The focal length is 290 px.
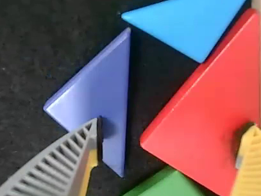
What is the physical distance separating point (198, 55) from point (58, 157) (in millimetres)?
62

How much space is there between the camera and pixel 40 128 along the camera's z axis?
127 millimetres

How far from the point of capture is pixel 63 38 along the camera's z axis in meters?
0.110

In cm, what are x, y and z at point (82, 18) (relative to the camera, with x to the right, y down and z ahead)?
(-1.8, -3.0, 10.7)

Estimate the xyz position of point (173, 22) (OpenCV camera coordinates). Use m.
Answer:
(0.015, -0.027, 0.104)

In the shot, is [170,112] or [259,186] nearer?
[259,186]

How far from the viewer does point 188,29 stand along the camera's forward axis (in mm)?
105

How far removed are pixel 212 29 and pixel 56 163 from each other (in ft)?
0.233

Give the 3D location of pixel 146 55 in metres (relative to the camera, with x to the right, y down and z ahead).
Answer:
(0.006, -0.017, 0.114)

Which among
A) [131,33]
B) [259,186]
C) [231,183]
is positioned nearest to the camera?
[259,186]

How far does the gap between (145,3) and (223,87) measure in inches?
1.71

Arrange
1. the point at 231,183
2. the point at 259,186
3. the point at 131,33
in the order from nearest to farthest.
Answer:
the point at 259,186
the point at 131,33
the point at 231,183

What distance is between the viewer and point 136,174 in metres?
0.138

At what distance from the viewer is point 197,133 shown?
0.120 meters

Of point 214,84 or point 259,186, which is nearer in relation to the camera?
point 259,186

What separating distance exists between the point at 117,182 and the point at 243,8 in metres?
0.093

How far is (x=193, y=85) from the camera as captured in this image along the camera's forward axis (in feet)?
0.368

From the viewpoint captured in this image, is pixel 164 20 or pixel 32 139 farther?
pixel 32 139

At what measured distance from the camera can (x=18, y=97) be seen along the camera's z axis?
0.121m

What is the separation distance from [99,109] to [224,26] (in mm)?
57

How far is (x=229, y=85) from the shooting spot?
0.113 metres

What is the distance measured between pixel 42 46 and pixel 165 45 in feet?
0.157

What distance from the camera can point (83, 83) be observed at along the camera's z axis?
0.374ft
